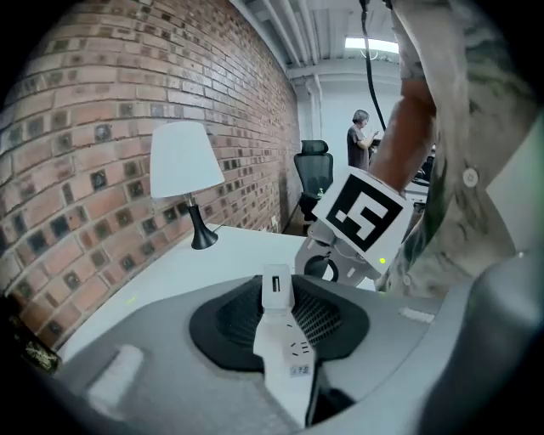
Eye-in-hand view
Report the depth value at the white shade seen at (183, 166). In cm, please.
23 cm
Please tell me the depth of the office chair seen at (312, 174) as seen from the camera. In cm, please.
126 cm
Depth reading at the white charger seen at (281, 327), in cm?
17 cm
What's the depth of point (283, 183) in this frame, in cm?
147 cm
